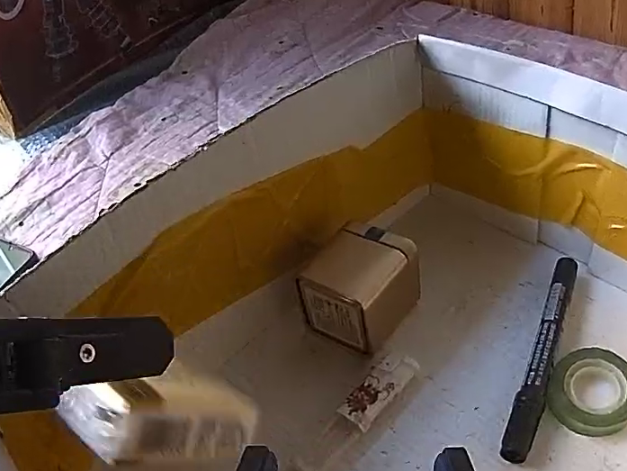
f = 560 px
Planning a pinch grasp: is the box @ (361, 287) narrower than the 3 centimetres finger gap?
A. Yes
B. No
B. No
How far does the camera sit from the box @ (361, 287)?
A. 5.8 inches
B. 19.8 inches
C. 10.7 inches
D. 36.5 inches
C. 10.7 inches
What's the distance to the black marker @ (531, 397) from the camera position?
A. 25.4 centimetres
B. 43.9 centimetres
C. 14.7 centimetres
A. 25.4 centimetres
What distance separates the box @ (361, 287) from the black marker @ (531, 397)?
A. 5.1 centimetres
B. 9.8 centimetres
B. 9.8 centimetres
